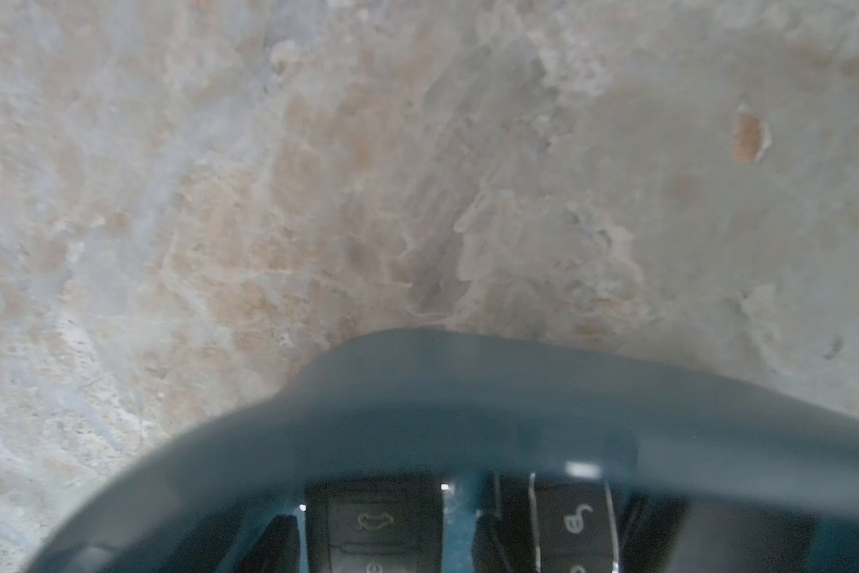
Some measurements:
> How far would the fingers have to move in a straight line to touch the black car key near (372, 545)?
Approximately 1.7 centimeters.
